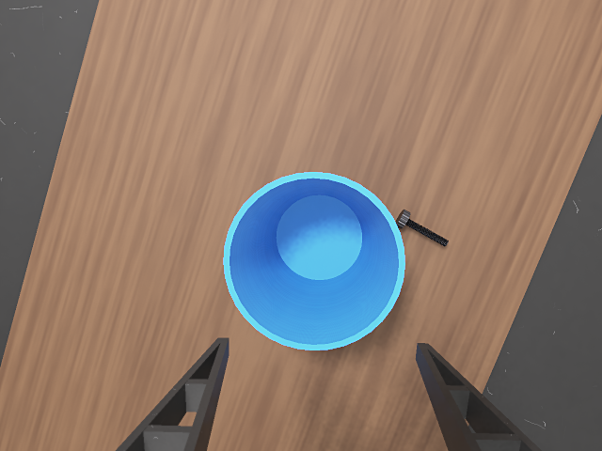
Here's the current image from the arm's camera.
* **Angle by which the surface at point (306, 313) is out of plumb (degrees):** 9
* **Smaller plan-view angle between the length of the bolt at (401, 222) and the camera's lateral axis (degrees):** 29
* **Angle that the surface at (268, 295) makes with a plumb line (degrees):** 9
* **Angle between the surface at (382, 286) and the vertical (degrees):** 9
